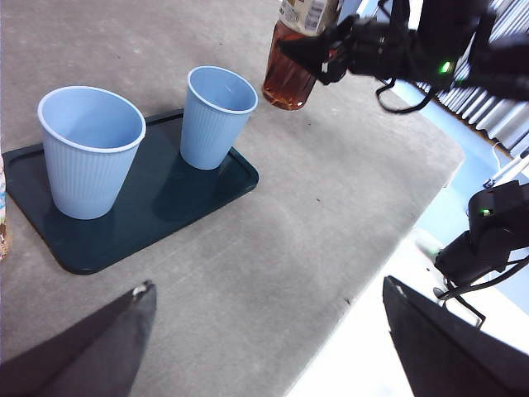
Which way does the tray near x=166, y=193 travel if it's shoved inward, toward the photo's middle, left or right? right
With the camera's rightward direction counted as positive, is the sideways correction the gripper needs to line up with the blue cup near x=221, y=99 negative or positive? negative
If the centre marker had to be moved to sit on the tray near x=166, y=193, should the marker go right or left? left
To place a caption next to the blue cup outside the gap between the blue cup and the gripper, should it sit to the left or right of the blue cup? left
